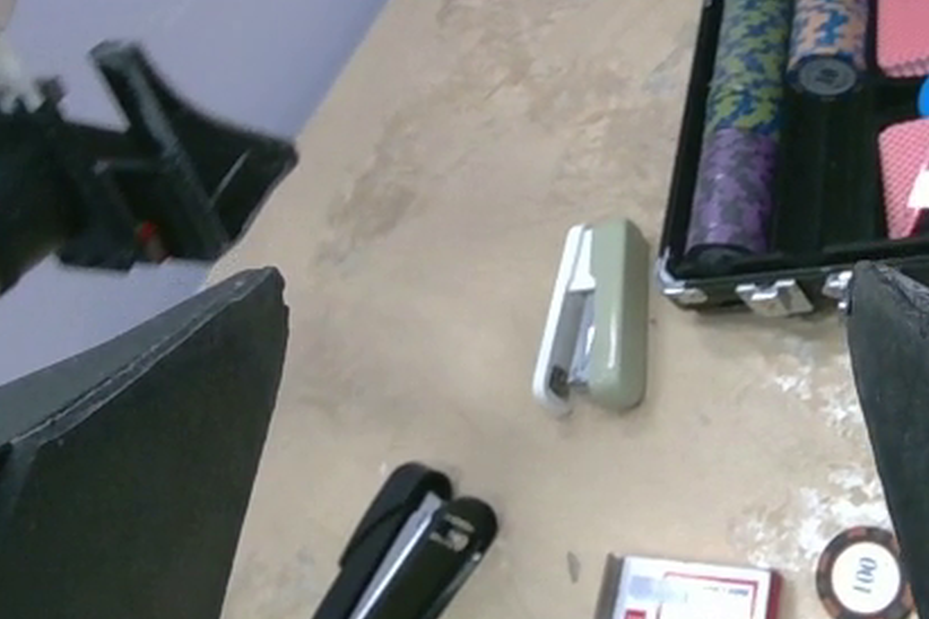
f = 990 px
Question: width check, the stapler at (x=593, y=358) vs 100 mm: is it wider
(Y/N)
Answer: N.

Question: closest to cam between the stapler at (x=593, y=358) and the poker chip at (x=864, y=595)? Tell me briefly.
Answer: That would be the poker chip.

